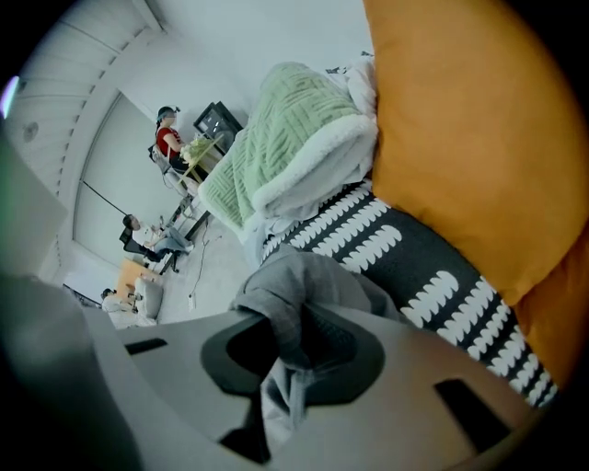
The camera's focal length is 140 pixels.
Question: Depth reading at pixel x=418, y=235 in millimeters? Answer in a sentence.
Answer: Seen from the camera, pixel x=418, y=235 lies at a depth of 179mm.

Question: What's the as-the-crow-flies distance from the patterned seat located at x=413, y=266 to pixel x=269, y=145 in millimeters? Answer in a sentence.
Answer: Going straight from the patterned seat located at x=413, y=266 to pixel x=269, y=145 covers 322mm.

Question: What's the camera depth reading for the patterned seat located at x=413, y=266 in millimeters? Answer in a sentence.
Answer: The distance from the camera to the patterned seat located at x=413, y=266 is 164mm.

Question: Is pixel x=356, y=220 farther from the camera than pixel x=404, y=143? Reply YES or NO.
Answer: YES

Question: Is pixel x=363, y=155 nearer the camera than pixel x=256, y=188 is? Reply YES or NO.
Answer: YES

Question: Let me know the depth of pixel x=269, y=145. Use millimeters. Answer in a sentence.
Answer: From the lens, pixel x=269, y=145 is about 234mm away.

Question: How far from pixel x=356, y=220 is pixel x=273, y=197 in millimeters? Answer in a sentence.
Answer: The Euclidean distance from pixel x=273, y=197 to pixel x=356, y=220 measures 176mm.

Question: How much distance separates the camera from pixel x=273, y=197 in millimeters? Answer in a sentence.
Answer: Pixel x=273, y=197 appears at a camera distance of 278mm.

